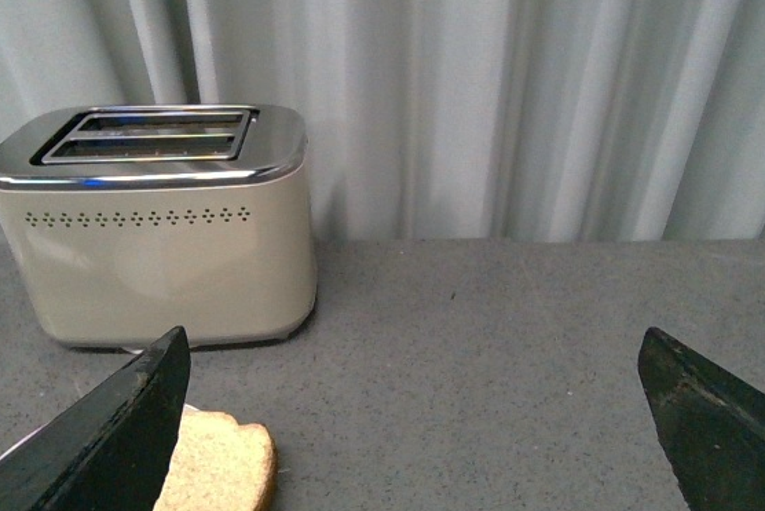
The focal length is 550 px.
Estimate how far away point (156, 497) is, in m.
0.088
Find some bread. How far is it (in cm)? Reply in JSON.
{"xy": [213, 481], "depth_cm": 35.0}
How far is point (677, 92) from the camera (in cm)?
55.9
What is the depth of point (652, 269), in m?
0.597
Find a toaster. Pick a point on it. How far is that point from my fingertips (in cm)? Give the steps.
Where the fingertips would meet: at (401, 342), depth ~ 10.0 cm
Toaster: at (150, 226), depth ~ 41.5 cm
Forward = object depth - fingertip depth = 41.5 - 10.0 = 31.5 cm
Right of the fingertips ~ -16.5 cm
Down from the fingertips ~ -1.7 cm
Straight-line distance = sqrt(forward**2 + right**2 + down**2) = sqrt(31.5**2 + (-16.5)**2 + (-1.7)**2) = 35.6 cm
